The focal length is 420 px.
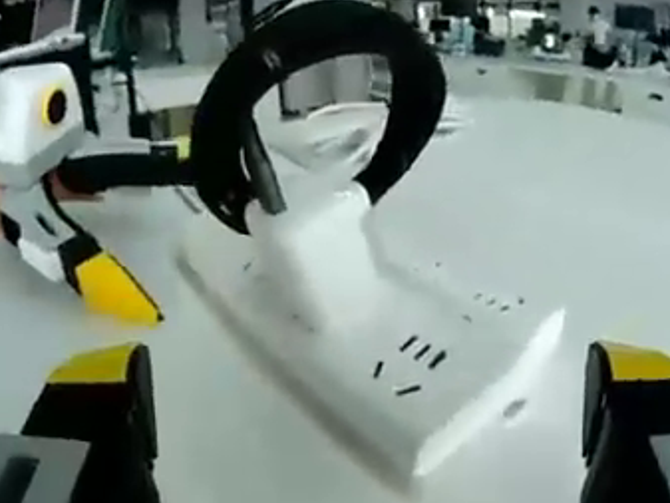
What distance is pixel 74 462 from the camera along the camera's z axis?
0.064 meters

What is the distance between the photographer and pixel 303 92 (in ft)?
14.052

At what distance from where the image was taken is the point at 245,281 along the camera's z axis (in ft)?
0.643

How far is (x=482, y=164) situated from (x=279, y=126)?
34.5 centimetres

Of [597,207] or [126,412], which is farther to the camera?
[597,207]

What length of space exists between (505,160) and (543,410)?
0.363 metres

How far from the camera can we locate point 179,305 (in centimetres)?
22.0

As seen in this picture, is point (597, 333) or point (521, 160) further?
point (521, 160)

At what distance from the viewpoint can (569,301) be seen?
20.0 centimetres

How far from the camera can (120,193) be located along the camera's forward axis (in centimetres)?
38.6

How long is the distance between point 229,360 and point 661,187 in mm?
419

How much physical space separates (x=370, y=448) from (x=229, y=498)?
0.166ft

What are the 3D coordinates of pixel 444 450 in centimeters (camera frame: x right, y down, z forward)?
(3.4, 6.8, 12.7)

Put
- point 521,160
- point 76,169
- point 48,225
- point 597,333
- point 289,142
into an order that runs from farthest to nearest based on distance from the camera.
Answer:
point 289,142, point 521,160, point 76,169, point 48,225, point 597,333

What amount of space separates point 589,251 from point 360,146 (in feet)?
0.882

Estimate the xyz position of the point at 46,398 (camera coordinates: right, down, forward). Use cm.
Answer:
(-6.8, 3.9, 7.9)

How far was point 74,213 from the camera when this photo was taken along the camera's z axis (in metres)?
0.339

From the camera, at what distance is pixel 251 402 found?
6.30 inches

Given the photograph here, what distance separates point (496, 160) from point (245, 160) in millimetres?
377

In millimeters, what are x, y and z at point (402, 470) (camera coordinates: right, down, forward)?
(21, 75, 127)

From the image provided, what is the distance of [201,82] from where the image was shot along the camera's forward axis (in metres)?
1.861

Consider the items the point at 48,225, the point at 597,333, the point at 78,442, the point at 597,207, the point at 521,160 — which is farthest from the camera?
the point at 521,160

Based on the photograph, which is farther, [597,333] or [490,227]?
[490,227]
